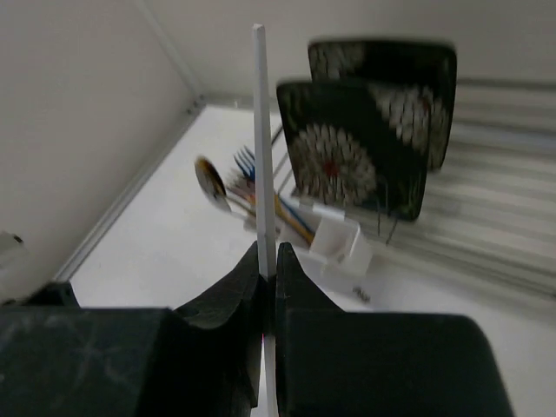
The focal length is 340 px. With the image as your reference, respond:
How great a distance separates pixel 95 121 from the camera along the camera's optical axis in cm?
74.1

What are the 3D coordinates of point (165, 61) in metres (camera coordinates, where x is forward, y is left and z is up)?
(0.847, 0.301, 0.362)

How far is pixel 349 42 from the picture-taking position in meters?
0.426

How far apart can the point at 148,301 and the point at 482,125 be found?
627mm

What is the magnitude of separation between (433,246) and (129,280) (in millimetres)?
525

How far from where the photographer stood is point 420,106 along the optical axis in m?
0.348

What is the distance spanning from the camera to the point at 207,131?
0.815 meters

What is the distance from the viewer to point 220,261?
1.941 feet

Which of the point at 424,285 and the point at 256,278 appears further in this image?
the point at 424,285

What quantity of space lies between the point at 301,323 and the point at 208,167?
0.370m

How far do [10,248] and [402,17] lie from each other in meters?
0.529

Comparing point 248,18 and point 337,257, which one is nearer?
point 337,257

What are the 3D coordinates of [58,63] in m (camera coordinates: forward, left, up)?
(0.660, 0.445, 0.278)

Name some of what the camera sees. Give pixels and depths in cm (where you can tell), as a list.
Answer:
- chopstick (260,129)
- caddy (338,243): 40.9 cm

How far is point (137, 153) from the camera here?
842mm

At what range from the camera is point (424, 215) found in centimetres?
47.7

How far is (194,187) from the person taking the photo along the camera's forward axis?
720 mm

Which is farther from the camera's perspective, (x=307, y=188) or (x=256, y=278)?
(x=307, y=188)
